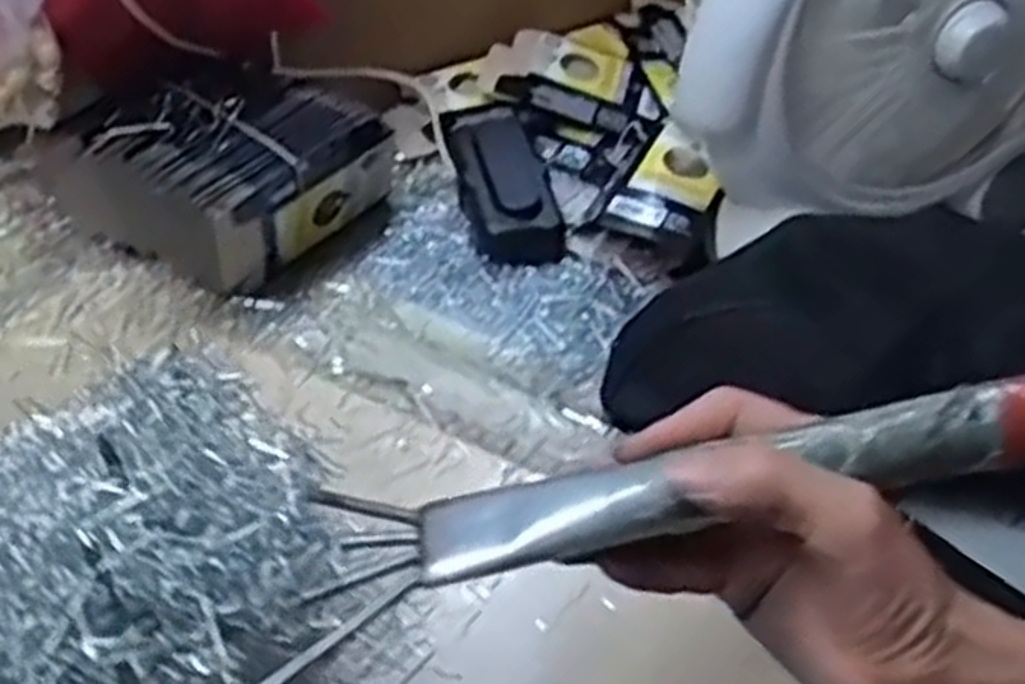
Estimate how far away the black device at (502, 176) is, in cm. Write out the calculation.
Edge pixels: (477, 108), (532, 266)
True size: about 9.7 cm
Size in pixels = sqrt((532 - 477)^2 + (266 - 108)^2) = 167 px
Focal length: about 1120 px
Distance = focal length * true size / size in pixels = 1120 * 9.7 / 167 = 65.1 cm
